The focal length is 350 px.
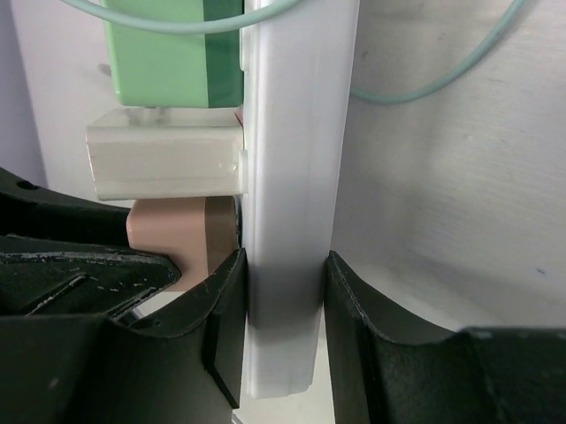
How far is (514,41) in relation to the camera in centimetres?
11.1

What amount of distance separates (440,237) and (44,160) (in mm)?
612

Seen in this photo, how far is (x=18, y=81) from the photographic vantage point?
506mm

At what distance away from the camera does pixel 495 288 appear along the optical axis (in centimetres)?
13.4

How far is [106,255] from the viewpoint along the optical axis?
0.456 ft

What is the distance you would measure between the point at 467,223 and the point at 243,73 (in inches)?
3.98

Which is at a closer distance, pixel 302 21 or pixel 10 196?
pixel 302 21

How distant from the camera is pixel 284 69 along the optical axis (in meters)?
0.104

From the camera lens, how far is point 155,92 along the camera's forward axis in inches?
4.73

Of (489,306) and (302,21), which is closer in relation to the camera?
(302,21)

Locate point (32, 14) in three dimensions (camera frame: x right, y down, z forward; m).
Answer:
(-0.302, -0.238, 0.403)

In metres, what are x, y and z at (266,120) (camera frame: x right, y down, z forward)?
(-0.007, -0.030, 0.108)

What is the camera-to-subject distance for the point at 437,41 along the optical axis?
0.126 metres

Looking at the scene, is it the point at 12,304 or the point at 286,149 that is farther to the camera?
the point at 12,304

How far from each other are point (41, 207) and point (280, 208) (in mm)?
118

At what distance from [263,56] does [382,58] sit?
0.062 metres

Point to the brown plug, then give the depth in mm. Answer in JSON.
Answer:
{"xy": [172, 233], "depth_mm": 143}

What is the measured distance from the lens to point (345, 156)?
0.543ft
